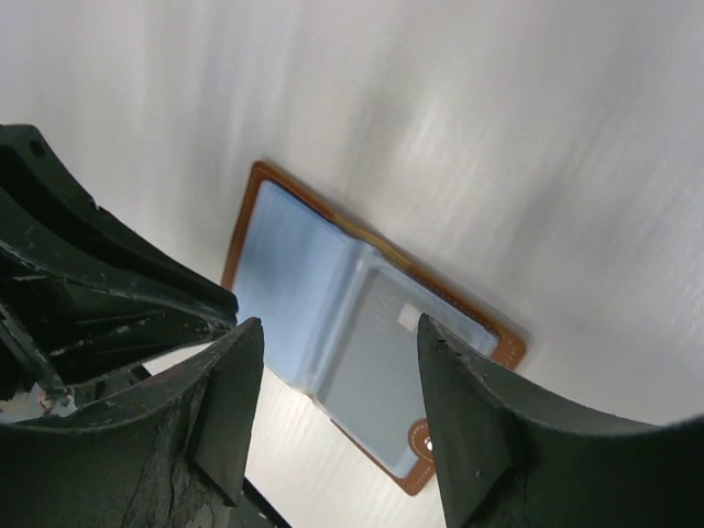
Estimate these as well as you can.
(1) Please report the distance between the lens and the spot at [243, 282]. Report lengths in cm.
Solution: 24.5 centimeters.
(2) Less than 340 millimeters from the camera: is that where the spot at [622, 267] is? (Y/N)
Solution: Y.
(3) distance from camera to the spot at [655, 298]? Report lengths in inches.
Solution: 5.5 inches.
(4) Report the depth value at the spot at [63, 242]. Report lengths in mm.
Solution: 165 millimeters.
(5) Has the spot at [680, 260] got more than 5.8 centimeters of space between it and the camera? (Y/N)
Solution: Y.
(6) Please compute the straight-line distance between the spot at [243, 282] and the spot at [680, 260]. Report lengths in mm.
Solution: 199 millimeters.
